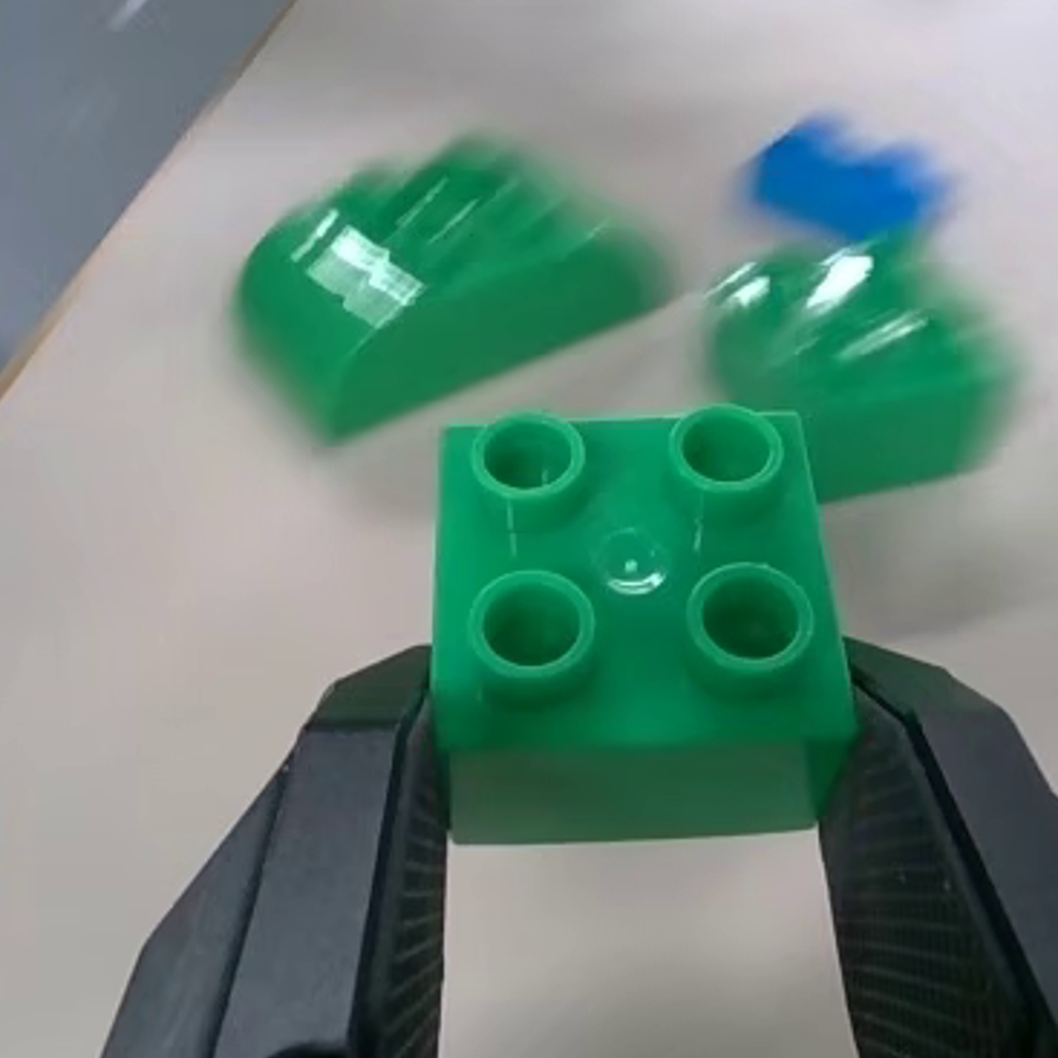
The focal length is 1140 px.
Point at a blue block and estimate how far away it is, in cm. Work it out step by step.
Position in the image: (814, 180)
Endpoints: (760, 153), (937, 214)
Size in pixels = √((937 - 760)² + (214 - 153)²) = 187 px
Physical size ≈ 3.2 cm
Depth = focal length × physical size / size in pixels = 1140 × 3.2 / 187 = 19.5 cm
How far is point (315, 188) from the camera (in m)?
0.199
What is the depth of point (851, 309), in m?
0.153
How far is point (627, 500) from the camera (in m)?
0.092
